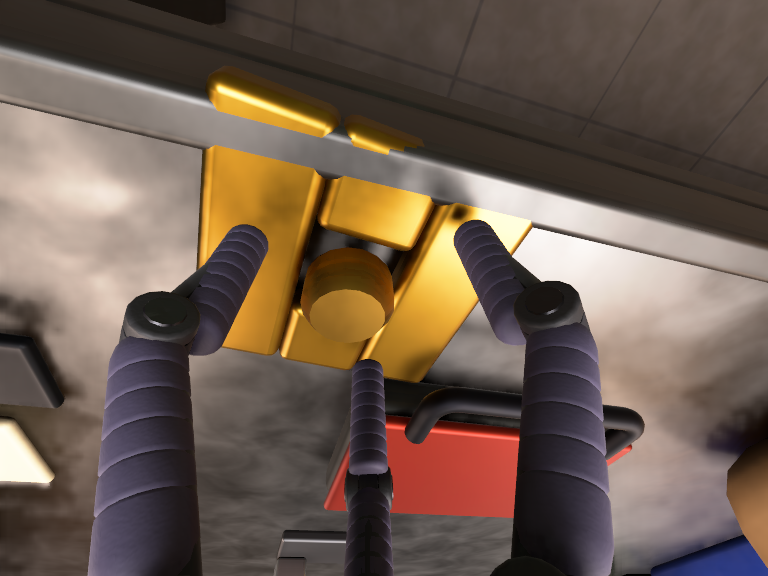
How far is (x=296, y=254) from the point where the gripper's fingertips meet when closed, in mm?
33

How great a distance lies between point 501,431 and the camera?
0.208m

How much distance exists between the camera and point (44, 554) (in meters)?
0.408

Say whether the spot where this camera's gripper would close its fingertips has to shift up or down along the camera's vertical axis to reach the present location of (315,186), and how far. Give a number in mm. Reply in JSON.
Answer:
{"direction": "up", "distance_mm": 39}

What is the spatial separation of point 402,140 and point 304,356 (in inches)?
4.40

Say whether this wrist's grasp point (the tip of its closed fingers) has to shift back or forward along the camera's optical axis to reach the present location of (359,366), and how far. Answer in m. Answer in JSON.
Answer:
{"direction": "forward", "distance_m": 0.025}

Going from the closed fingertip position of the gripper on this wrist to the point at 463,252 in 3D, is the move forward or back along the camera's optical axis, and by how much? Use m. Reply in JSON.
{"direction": "back", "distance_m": 0.019}

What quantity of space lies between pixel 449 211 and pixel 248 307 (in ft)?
0.305

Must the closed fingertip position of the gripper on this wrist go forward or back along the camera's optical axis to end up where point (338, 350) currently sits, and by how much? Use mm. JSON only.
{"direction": "forward", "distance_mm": 44}

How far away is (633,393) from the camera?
0.246 meters

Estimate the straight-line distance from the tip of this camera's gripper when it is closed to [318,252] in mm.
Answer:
41

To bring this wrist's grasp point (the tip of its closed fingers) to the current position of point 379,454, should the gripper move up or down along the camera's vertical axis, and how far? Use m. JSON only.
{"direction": "down", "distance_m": 0.053}

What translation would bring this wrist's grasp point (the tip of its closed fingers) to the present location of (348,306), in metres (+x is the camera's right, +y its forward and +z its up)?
(-0.006, -0.002, -0.001)

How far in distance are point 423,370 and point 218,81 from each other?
0.151 m

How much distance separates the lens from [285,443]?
26.8cm

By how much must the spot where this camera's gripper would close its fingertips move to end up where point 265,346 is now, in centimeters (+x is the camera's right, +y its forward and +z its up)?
(-4.9, 4.0, -2.3)

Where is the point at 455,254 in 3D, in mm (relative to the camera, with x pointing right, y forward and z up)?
(28, 140, 13)

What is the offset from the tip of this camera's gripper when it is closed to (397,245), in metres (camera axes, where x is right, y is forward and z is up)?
(0.012, 0.007, 0.022)

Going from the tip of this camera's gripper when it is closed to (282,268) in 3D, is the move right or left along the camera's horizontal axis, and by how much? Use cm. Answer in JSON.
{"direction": "left", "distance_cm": 3.3}

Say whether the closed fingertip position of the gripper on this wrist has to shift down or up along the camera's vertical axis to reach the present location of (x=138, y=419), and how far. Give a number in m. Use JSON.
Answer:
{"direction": "down", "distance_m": 0.017}
